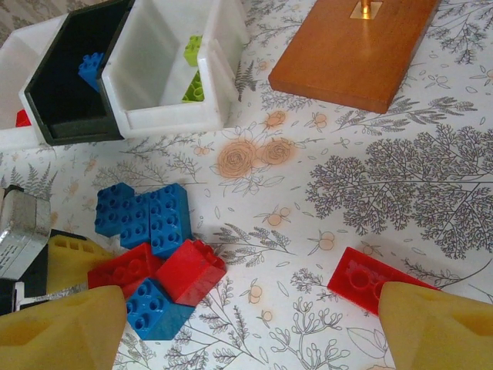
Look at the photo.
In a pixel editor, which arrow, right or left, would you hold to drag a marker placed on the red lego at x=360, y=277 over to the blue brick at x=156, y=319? left
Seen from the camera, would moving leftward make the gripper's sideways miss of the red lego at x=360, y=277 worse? yes
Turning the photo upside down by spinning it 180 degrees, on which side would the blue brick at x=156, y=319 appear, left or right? right
